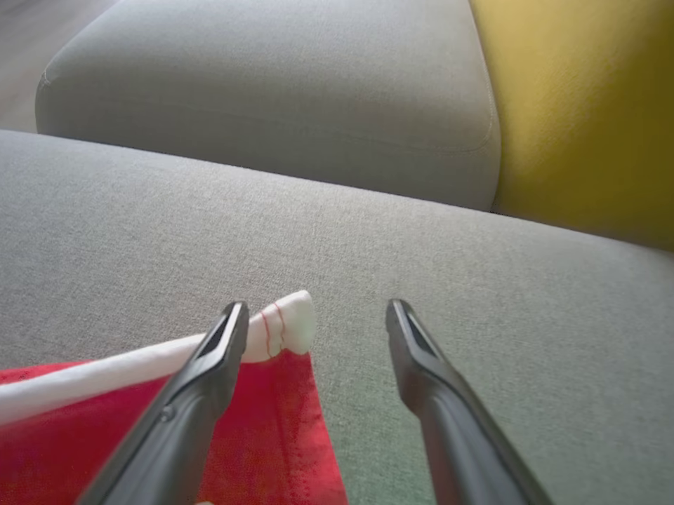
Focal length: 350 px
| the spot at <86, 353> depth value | 16.2 centimetres |
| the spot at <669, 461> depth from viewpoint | 18.4 centimetres |
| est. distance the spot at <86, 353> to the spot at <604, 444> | 26.6 centimetres |
